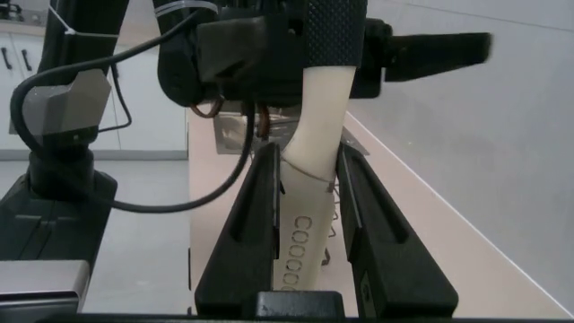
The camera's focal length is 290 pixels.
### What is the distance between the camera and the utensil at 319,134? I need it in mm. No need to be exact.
Close to 118 mm.

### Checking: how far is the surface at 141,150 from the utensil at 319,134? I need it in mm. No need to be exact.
The distance is about 1959 mm.

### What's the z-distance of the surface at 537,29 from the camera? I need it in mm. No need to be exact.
About 513 mm.

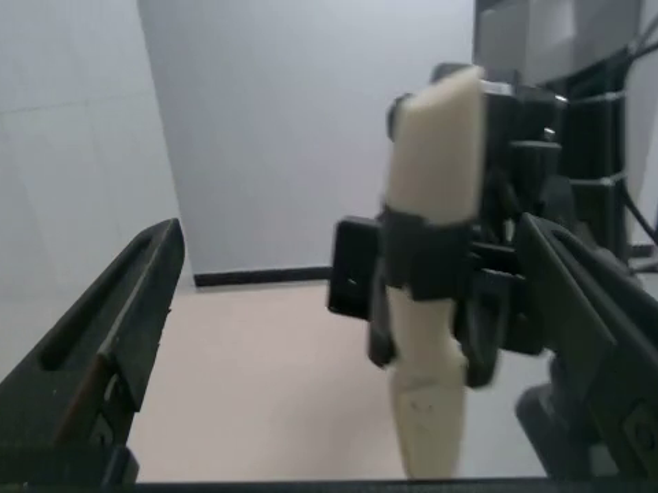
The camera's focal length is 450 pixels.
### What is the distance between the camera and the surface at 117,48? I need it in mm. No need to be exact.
Close to 1024 mm.

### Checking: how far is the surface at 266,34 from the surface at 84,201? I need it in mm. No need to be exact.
The distance is about 773 mm.

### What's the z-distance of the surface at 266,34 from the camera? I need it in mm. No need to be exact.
About 1339 mm.

